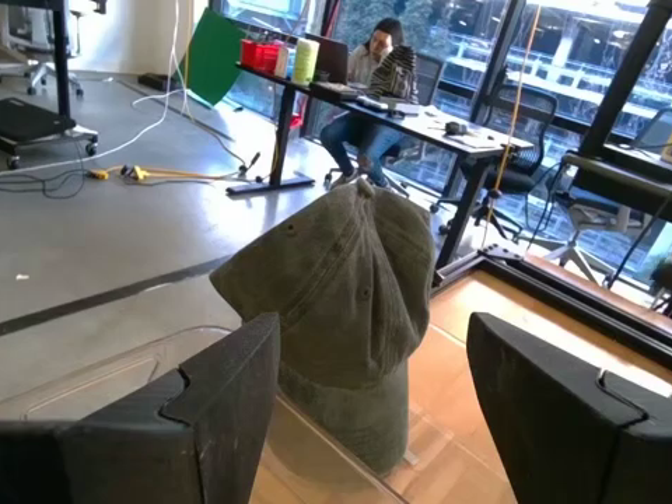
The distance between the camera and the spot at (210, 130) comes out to 4.2 metres.
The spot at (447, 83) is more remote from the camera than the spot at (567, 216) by 0.6 metres.
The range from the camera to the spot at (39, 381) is 1.4 metres.
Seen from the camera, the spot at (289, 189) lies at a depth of 3.4 metres.
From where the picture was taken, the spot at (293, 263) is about 0.3 metres away.
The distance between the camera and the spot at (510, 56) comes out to 3.3 metres.
